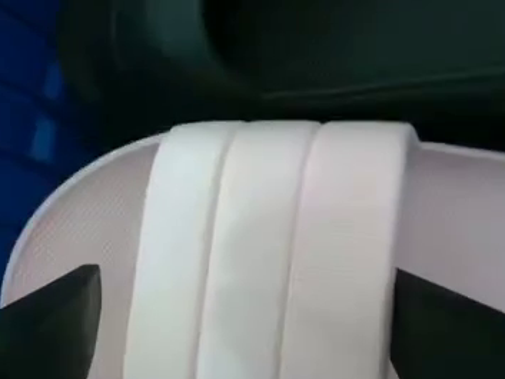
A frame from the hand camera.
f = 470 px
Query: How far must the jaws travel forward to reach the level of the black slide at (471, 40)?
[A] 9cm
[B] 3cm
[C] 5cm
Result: [B] 3cm
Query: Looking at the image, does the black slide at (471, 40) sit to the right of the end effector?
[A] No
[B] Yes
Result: [B] Yes
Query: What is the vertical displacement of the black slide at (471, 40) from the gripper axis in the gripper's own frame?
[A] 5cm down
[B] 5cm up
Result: [B] 5cm up
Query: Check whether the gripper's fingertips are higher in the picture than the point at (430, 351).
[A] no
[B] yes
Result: [B] yes
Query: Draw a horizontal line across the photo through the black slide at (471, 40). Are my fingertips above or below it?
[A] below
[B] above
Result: [A] below
